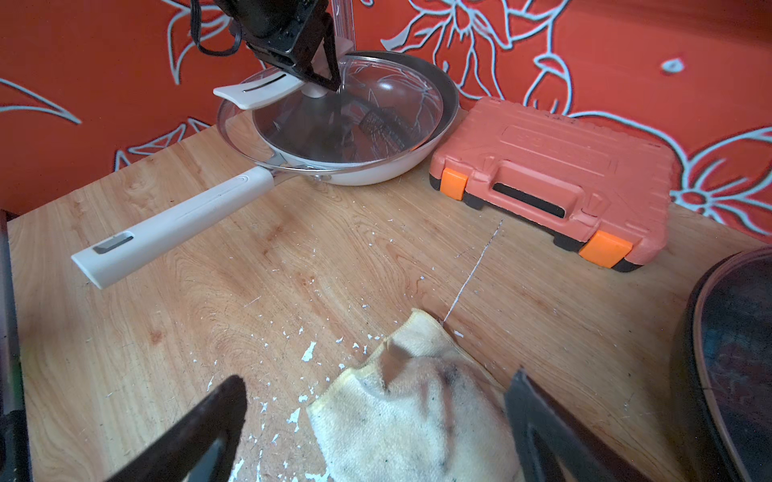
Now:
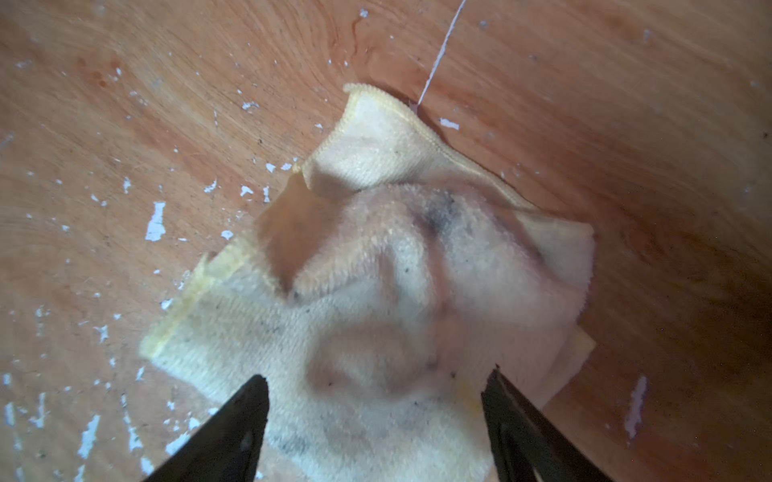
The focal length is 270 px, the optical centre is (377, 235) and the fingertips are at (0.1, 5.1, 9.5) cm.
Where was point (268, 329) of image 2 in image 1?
[360, 418]
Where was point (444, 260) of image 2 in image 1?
[451, 401]
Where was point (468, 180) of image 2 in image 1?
[466, 364]
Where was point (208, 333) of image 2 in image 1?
[338, 408]
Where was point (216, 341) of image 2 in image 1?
[340, 414]
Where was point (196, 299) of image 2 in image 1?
[337, 389]
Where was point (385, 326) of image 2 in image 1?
[418, 433]
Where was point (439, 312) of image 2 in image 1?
[447, 431]
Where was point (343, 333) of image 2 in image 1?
[396, 432]
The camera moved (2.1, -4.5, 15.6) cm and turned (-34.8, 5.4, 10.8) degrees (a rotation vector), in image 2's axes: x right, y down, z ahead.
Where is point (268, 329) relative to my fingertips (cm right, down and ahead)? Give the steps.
Same point in image 1: (360, 418)
Lens distortion: small, but non-square pixels can throw off triangulation
Estimated depth ~ 11.5 cm
Right of the camera ~ -4.7 cm
Down from the camera ~ 3.8 cm
Offset = (right, down, depth) - fingertips = (-4.7, 3.8, 11.5) - (0.1, 5.1, 9.5) = (-4.8, -1.3, 2.0) cm
Between the fingers? no
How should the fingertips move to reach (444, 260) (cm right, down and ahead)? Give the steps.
Same point in image 1: (451, 401)
Lens distortion: small, but non-square pixels can throw off triangulation
Estimated depth ~ 11.3 cm
Right of the camera = (x - centre x) * depth / focal length = (444 - 377) * 11.3 / 270 = 2.8 cm
Down from the camera = (y - centre y) * depth / focal length = (260 - 235) * 11.3 / 270 = 1.0 cm
Offset = (right, down, depth) - fingertips = (2.8, 1.0, 11.3) - (0.1, 5.1, 9.5) = (2.7, -4.1, 1.8) cm
Between the fingers? no
